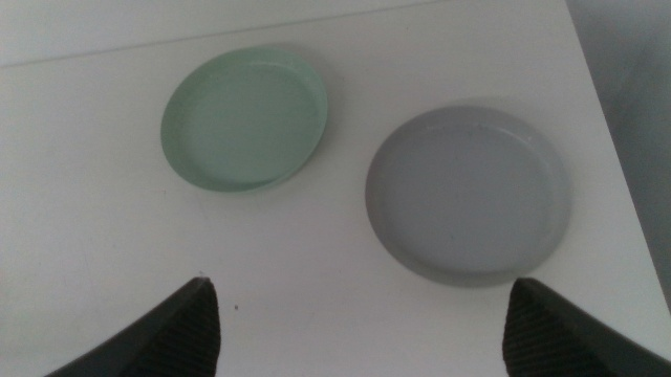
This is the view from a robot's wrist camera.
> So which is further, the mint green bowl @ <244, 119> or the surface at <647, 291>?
mint green bowl @ <244, 119>
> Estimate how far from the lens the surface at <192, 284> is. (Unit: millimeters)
112
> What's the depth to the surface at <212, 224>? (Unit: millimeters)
495
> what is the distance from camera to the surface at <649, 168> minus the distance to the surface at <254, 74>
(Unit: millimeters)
115
